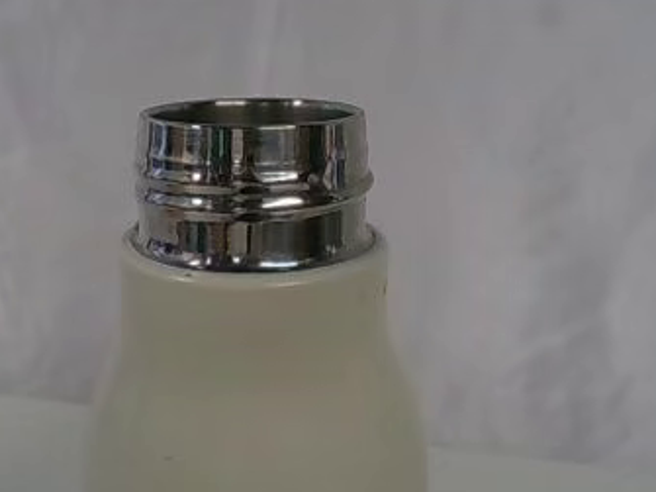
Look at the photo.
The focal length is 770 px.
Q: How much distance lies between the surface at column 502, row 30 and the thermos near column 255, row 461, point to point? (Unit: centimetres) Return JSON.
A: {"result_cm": 41.9}
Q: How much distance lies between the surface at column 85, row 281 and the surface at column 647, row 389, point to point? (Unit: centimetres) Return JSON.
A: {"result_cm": 39.8}
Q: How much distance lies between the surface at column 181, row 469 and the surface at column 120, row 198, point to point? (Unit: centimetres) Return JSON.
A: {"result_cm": 43.8}
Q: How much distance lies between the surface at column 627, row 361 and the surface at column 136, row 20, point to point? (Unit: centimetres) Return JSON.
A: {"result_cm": 39.5}
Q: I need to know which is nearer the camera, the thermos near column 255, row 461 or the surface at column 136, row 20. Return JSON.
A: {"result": "thermos near column 255, row 461"}
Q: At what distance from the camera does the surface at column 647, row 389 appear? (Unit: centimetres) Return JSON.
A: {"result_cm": 53.5}
